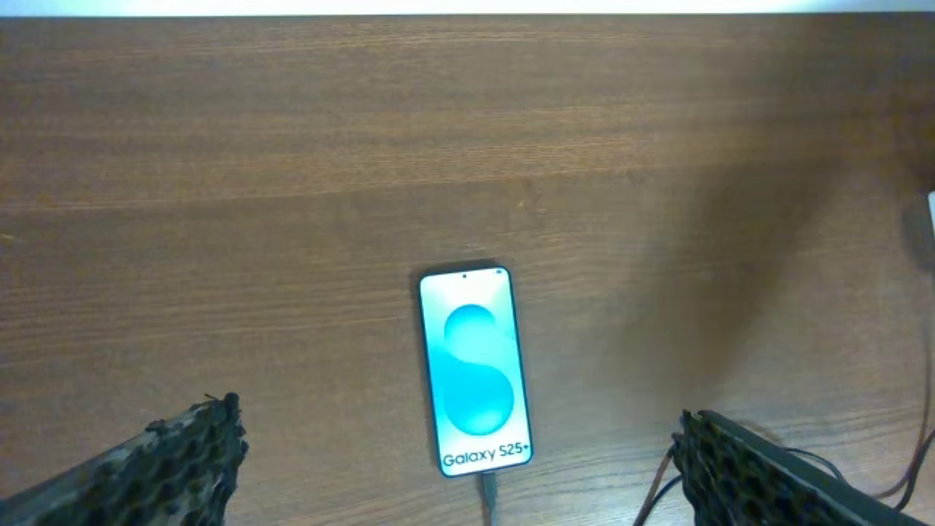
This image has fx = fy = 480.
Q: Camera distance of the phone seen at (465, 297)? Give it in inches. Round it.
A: 15
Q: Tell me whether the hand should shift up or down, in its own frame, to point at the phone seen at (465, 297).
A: down
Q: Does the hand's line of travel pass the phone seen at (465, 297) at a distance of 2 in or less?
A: no
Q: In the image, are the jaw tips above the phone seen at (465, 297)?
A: no
